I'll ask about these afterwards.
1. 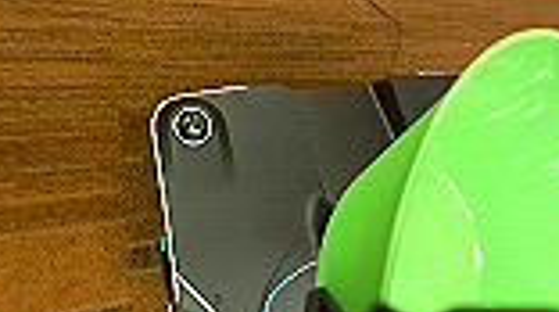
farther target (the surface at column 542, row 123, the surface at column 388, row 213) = The surface at column 542, row 123.
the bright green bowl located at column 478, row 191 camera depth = 177 mm.
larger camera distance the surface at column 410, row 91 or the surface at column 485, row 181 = The surface at column 410, row 91.
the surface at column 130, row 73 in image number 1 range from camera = 735 mm.
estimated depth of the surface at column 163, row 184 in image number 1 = 436 mm.
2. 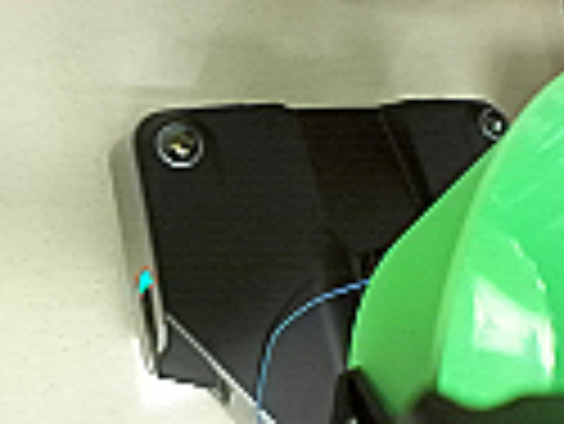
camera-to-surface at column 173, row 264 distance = 472 mm.
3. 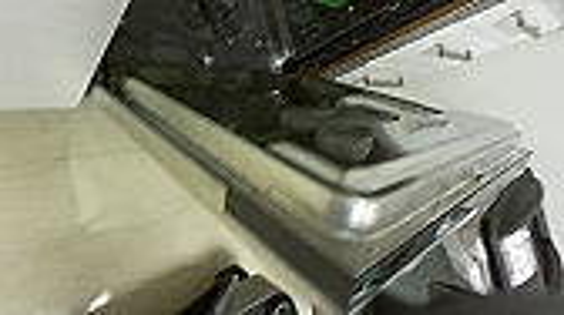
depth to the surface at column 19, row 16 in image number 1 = 692 mm.
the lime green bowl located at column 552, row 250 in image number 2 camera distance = 183 mm.
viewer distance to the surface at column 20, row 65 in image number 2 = 757 mm.
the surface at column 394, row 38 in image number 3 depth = 784 mm.
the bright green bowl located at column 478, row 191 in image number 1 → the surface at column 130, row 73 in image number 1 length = 743 mm.
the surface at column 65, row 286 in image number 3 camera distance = 697 mm.
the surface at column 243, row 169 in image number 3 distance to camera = 285 mm.
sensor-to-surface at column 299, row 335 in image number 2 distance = 480 mm.
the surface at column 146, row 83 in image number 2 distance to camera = 821 mm.
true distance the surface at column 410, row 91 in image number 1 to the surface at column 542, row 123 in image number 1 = 459 mm.
